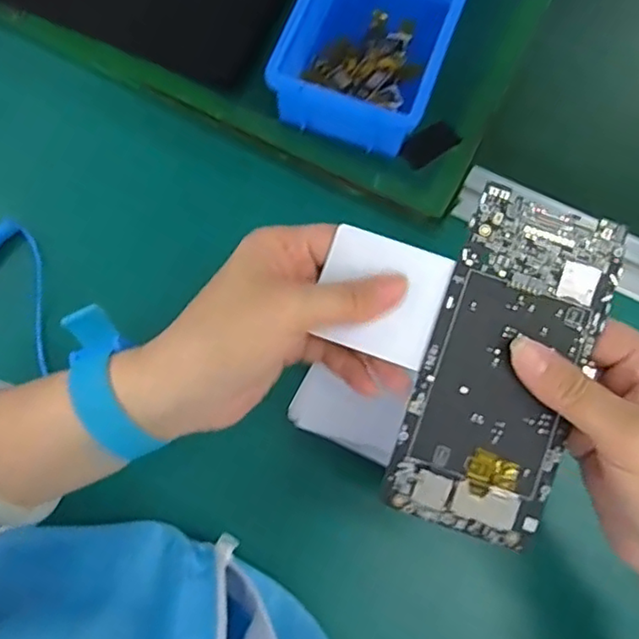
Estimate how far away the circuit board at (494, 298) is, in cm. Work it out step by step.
Endpoints: (559, 214), (452, 528)
Actual size ~ 15.3 cm
Size in pixels = sqrt((559 - 452)**2 + (528 - 214)**2) = 332 px
Focal length ~ 620 px
Distance = focal length * actual size / size in pixels = 620 * 15.3 / 332 = 28.6 cm
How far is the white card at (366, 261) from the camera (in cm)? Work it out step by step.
Endpoints: (320, 274), (438, 315)
Actual size ~ 5.9 cm
Size in pixels = sqrt((438 - 320)**2 + (315 - 274)**2) = 125 px
Distance = focal length * actual size / size in pixels = 620 * 5.9 / 125 = 29.3 cm
